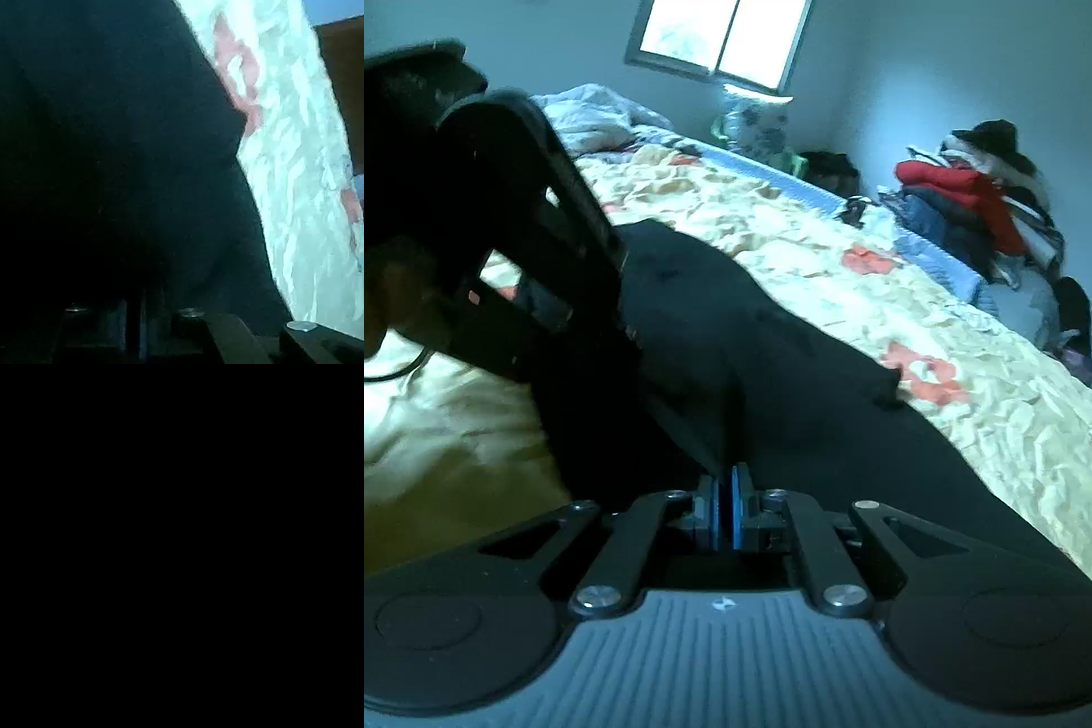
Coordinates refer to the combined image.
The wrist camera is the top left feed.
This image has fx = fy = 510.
- depth reading for pixel <46, 348>: 8.4 cm
- farther target (pixel <252, 26>, pixel <307, 91>): pixel <307, 91>
- pixel <319, 143> observed depth: 64.1 cm
- closest to lens, pixel <324, 31> or pixel <289, 229>: pixel <289, 229>
- 3D dist pixel <289, 229> to pixel <252, 26>: 19.5 cm
- range pixel <324, 31> to pixel <46, 348>: 259.9 cm
